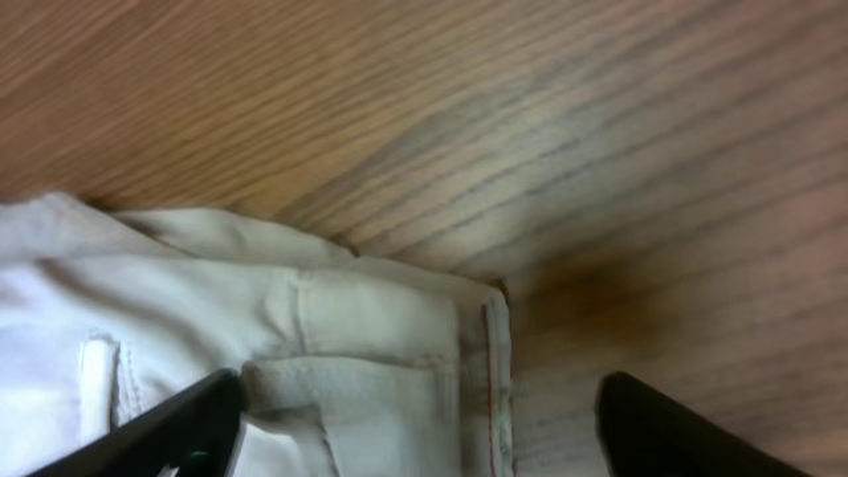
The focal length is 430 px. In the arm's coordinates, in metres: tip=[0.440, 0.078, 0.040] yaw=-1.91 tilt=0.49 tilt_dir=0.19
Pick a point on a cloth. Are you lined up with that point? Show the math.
Cloth: pixel (154, 297)
Spot straight below the gripper: (454, 348)
Offset right in the image ~ -0.112 m
Offset up in the image ~ 0.011 m
Image right, in the arm's axes = (cos(yaw), sin(yaw)) = (cos(-1.91), sin(-1.91)) = (-0.333, -0.943)
Image up, in the arm's axes = (-sin(yaw), cos(yaw)) = (0.943, -0.333)
Move = offset right * image right + offset up * image up = -0.112 * (-0.333, -0.943) + 0.011 * (0.943, -0.333) = (0.048, 0.102) m
Goal = tip + move = (0.440, 0.078) + (0.048, 0.102) = (0.488, 0.180) m
Distance to move = sqrt(0.048**2 + 0.102**2) = 0.113 m
Lined up (within 0.02 m)? 0.113 >= 0.02, so no
